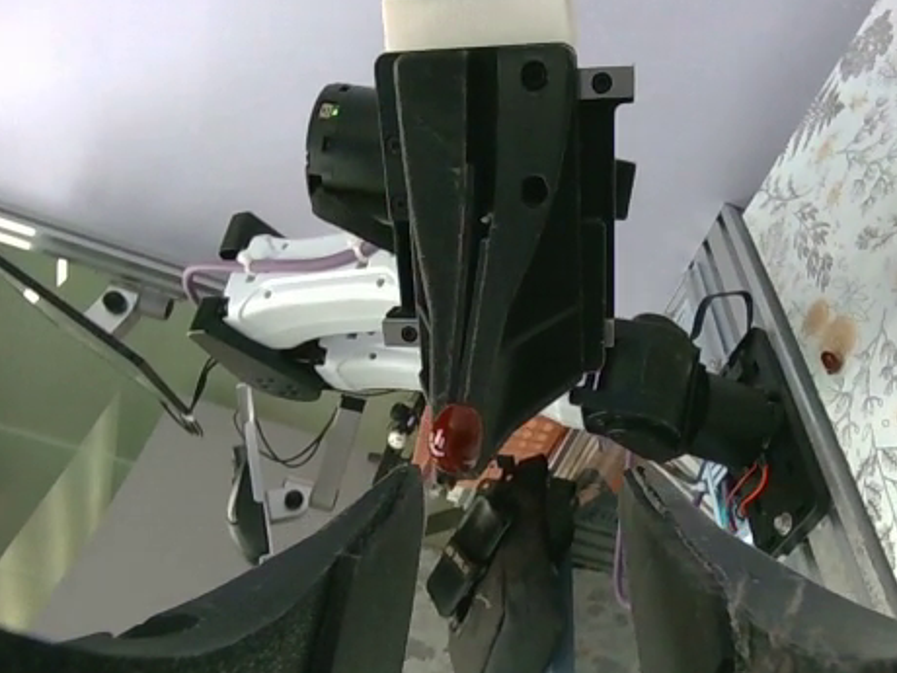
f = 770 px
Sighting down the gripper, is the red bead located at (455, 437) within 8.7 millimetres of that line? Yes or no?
No
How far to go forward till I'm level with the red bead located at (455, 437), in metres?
0.02
